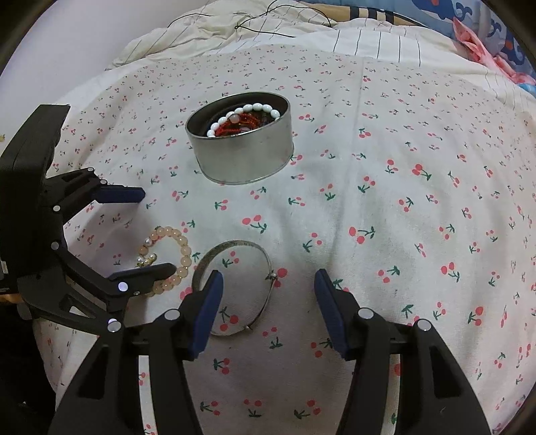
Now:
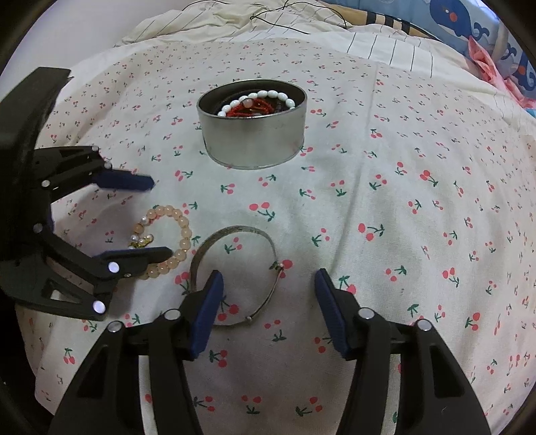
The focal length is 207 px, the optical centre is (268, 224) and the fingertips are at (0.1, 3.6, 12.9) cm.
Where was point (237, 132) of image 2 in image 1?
[225, 150]
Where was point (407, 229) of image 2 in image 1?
[398, 229]
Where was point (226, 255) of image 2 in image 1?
[224, 269]
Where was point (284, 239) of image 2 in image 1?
[276, 249]
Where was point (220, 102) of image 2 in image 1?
[209, 120]
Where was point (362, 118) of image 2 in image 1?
[350, 119]
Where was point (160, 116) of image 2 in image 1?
[155, 139]
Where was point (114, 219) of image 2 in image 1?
[120, 242]
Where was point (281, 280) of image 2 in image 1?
[276, 289]
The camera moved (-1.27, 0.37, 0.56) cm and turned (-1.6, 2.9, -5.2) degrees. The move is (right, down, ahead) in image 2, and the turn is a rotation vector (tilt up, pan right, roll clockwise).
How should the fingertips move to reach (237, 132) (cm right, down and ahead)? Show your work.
Match in image 1: (225, 150)
Lens distortion: small
Without the rotation = (225, 150) rotated by (1.6, -2.9, 5.2) degrees = (221, 138)
Disparity in x = 221 - 237 = -16 px
Pixels from centre = 221 - 268 = -47 px
Depth = (focal length × move right - pixels from centre × move ahead) / disparity = (207 × (-1.27) - (-47) × 0.56) / (-16) = (-262.89 - (-26.32)) / (-16) = -236.57 / (-16) = 14.8 cm
Right of the camera ≈ -2.5 cm
Down from the camera ≈ -7.2 cm
From the fingertips = (right, down, depth) - fingertips = (-2.5, -7.2, 14.8) - (0.1, 3.6, 12.9) = (-2.6, -10.8, 1.9) cm
Between the fingers? no
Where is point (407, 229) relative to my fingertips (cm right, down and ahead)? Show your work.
Match in image 1: (398, 229)
Lens distortion: too large to triangulate
Depth by eye ≈ 11.8 cm
Right of the camera ≈ 9.4 cm
Down from the camera ≈ 0.3 cm
From the fingertips = (right, down, depth) - fingertips = (9.4, 0.3, 11.8) - (0.1, 3.6, 12.9) = (9.3, -3.3, -1.1) cm
Between the fingers? no
